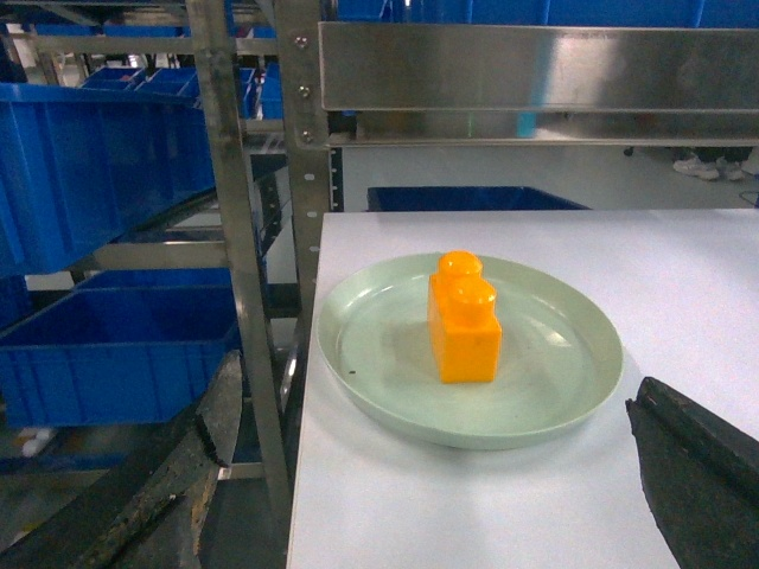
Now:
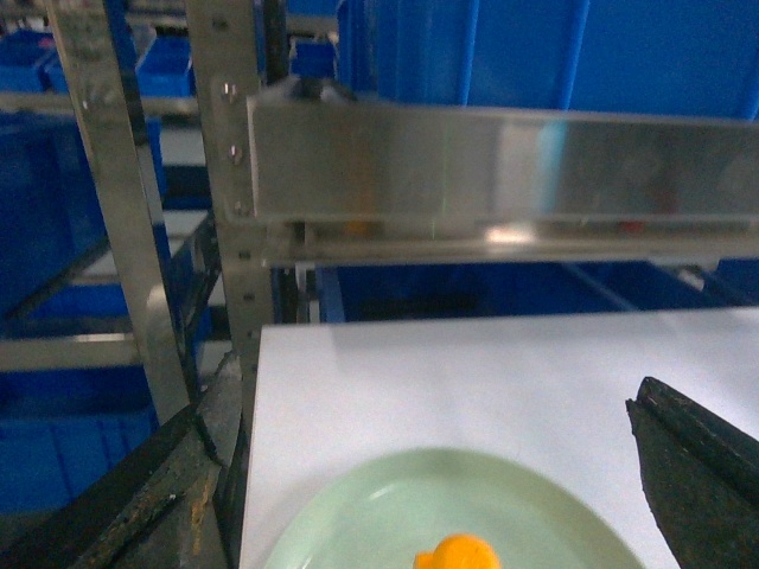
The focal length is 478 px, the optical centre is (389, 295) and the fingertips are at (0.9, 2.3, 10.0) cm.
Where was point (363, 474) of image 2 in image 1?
[397, 264]
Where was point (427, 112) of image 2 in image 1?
[445, 26]
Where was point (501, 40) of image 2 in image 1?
out of view
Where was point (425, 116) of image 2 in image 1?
[443, 29]
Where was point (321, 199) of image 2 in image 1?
[369, 95]
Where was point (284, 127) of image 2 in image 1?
[342, 40]
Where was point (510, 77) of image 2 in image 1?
[500, 8]
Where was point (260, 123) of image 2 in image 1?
[326, 38]
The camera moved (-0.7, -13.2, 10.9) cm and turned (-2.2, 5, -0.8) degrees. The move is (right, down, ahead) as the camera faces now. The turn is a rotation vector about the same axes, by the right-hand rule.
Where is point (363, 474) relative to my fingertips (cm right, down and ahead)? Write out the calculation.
In image 1: (397, 264)
Lens distortion: small
Corrected for the turn = (397, 264) rotated by (2.2, -5, 0.8) degrees = (356, 245)
Disparity in y = 245 - 474 = -229 px
Pixels from centre = 245 - 295 = -50 px
Depth = (focal length * move down - pixels from centre * move ahead) / disparity = (478 * (-13.2) - (-50) * 10.9) / (-229) = (-6309.6 - (-545)) / (-229) = -5764.6 / (-229) = 25.2 cm
Right of the camera = (x - centre x) * depth / focal length = (363 - 389) * 25.2 / 478 = -1.4 cm
Down from the camera = (y - centre y) * depth / focal length = (474 - 295) * 25.2 / 478 = 9.4 cm
From the fingertips = (right, down, depth) - fingertips = (-1.4, 9.4, 25.2) - (0.9, 2.3, 10.0) = (-2.3, 7.1, 15.2) cm
Is that point where the fingertips would close? no
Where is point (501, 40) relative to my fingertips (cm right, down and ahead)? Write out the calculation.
In image 1: out of view, so can't triangulate
Depth by eye: about 27.5 cm
Right of the camera = (x - centre x) * depth / focal length = (501 - 389) * 27.5 / 478 = 6.4 cm
Down from the camera = (y - centre y) * depth / focal length = (40 - 295) * 27.5 / 478 = -14.7 cm
From the fingertips = (right, down, depth) - fingertips = (6.4, -14.7, 27.5) - (0.9, 2.3, 10.0) = (5.5, -17.0, 17.5) cm
Is that point where the fingertips would close? no
